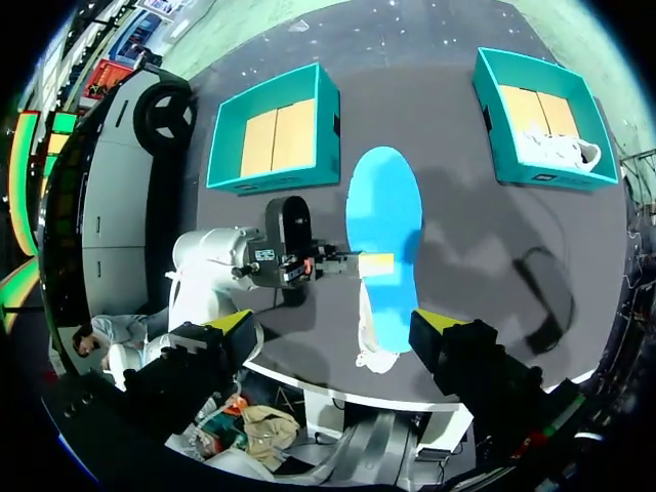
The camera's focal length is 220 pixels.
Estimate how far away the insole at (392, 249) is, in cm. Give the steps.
Physical size ≈ 7.6 cm
Opposite edges: (351, 249), (417, 249)
Size in pixels = 417 - 351 = 66 px
Distance from the camera = focal length · physical size / size in pixels = 220 · 7.6 / 66 = 25.3 cm
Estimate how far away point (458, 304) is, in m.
0.432
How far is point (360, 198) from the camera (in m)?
0.245
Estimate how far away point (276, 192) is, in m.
0.624
